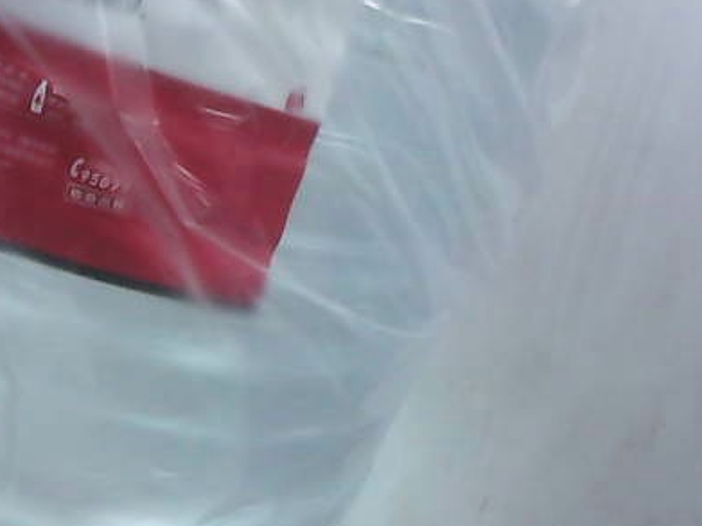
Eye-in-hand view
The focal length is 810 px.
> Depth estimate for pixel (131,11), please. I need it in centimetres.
18.9
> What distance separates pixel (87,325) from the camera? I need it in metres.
0.216
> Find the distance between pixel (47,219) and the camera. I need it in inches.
8.0
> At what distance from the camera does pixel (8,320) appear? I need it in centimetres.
21.5
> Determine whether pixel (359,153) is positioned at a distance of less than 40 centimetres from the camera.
yes
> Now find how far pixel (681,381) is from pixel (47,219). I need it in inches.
13.4
